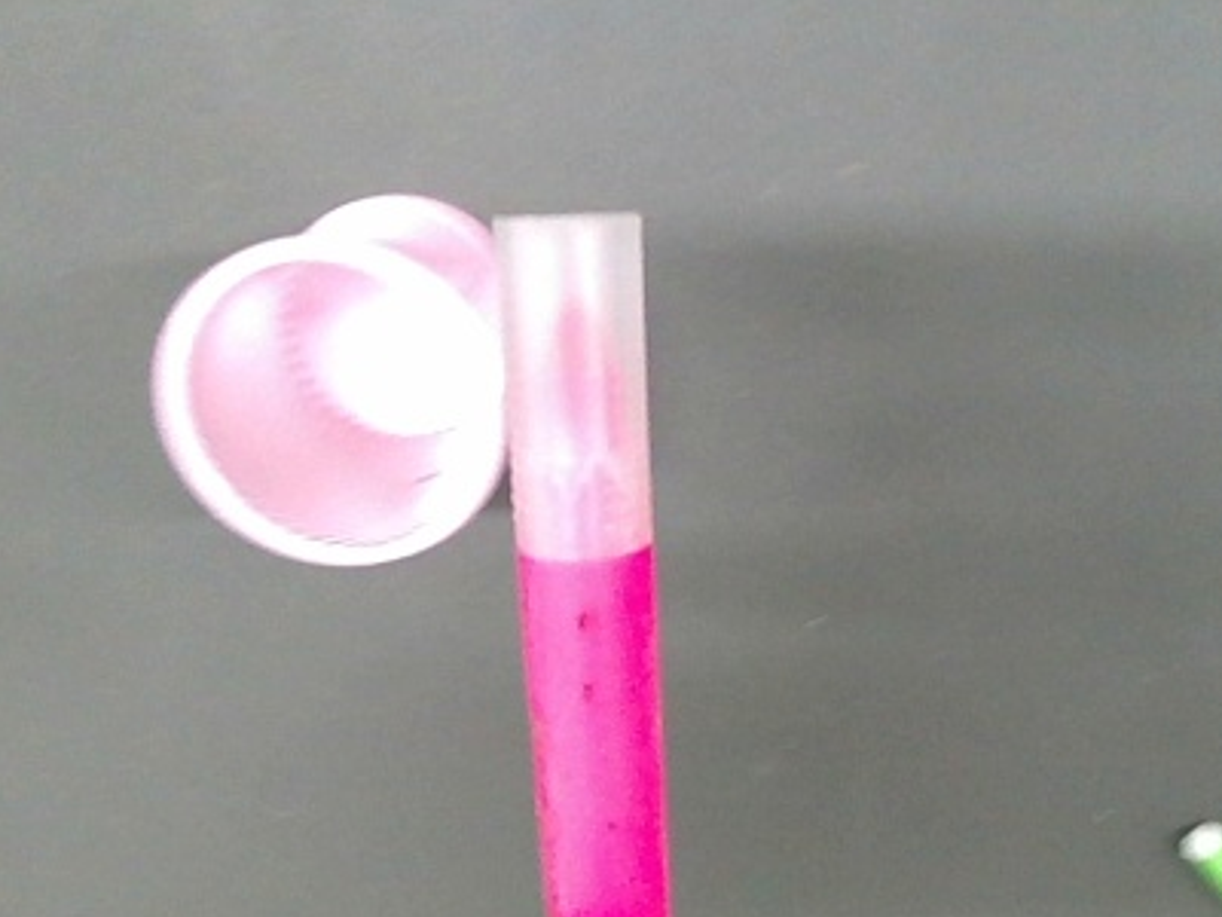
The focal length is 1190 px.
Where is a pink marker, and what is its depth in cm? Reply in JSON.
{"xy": [569, 270], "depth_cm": 12.4}
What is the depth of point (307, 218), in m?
0.385
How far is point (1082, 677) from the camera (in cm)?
47.3
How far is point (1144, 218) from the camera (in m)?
0.393
